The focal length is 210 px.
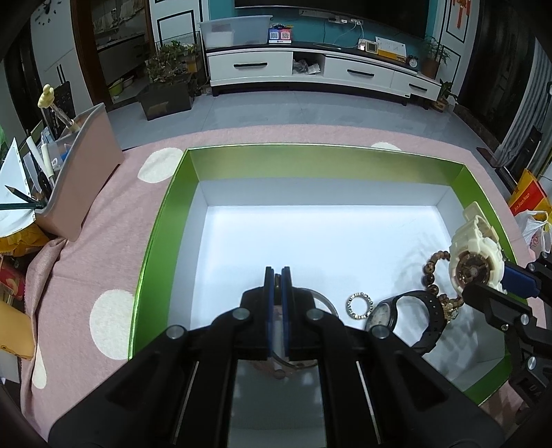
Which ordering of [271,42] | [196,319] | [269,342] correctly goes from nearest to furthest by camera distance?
[269,342]
[196,319]
[271,42]

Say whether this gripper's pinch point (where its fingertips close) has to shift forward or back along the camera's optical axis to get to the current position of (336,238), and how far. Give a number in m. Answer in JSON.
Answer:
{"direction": "forward", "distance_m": 0.057}

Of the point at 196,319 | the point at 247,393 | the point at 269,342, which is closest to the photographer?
the point at 269,342

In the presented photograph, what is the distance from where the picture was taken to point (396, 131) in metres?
1.193

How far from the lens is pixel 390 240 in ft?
0.612

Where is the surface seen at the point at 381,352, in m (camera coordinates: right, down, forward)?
(0.036, 0.045, 0.055)

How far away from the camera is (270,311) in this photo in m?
0.084

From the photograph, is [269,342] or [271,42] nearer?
[269,342]

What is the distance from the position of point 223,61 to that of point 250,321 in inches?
63.54

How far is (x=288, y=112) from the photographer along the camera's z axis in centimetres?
123.0

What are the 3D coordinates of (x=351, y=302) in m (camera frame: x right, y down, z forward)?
(0.060, 0.067, 0.153)

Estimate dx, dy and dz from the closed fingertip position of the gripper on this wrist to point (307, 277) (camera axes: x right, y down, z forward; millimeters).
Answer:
(26, 13, 36)

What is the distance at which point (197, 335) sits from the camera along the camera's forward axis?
70 mm

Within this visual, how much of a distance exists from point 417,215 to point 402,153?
3.57 inches

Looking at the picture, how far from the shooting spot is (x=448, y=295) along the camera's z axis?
0.483ft

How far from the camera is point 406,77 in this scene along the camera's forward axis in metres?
1.238

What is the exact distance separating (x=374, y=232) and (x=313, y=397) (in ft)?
0.515

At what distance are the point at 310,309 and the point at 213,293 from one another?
0.325 ft

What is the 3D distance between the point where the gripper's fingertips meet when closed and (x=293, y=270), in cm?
4.3

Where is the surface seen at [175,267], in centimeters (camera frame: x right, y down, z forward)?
(-6.8, 3.3, 12.9)

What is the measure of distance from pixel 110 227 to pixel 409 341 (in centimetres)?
32.4

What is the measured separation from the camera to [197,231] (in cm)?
17.5

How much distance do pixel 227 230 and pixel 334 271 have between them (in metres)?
0.102

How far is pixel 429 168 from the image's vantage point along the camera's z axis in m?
0.163

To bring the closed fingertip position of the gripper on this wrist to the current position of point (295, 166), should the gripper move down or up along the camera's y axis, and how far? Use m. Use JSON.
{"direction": "up", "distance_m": 0.076}

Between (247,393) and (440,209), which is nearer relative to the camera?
(247,393)
